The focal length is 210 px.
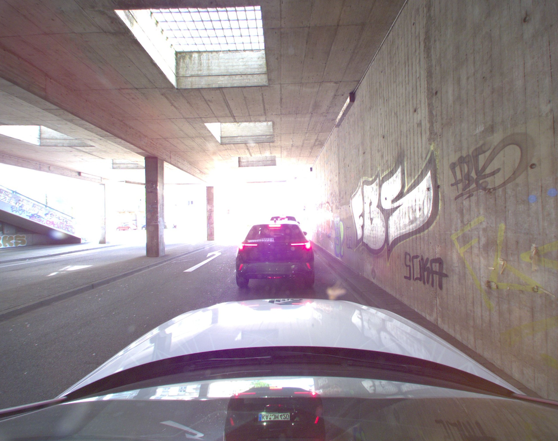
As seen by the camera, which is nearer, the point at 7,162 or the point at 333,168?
the point at 333,168

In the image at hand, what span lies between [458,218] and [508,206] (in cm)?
55

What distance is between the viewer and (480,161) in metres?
2.15

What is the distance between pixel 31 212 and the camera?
1251cm

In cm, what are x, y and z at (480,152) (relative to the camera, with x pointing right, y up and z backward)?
(202, 67, -213)

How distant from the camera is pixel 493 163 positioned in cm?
202

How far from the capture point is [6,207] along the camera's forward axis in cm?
1141

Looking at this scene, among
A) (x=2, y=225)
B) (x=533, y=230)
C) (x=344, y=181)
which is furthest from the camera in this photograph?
(x=2, y=225)

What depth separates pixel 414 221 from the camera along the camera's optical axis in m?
3.24

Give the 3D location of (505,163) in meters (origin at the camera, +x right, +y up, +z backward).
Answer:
(2.05, 0.51, -1.92)

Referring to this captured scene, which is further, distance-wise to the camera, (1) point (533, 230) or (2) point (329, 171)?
(2) point (329, 171)

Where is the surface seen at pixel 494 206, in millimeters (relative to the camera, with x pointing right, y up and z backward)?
(2039, 123, -2012)

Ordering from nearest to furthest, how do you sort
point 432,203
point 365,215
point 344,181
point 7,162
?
point 432,203, point 365,215, point 344,181, point 7,162

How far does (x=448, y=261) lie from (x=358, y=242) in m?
3.07

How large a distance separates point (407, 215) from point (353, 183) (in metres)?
2.67

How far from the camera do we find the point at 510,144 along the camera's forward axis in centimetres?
186

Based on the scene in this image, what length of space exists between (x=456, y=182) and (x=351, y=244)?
157 inches

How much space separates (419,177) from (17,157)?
17105mm

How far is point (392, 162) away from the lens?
379cm

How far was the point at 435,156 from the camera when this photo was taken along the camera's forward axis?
2.75 meters

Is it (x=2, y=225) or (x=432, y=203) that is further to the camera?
(x=2, y=225)

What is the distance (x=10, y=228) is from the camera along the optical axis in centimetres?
1294

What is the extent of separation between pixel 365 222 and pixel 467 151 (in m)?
2.93
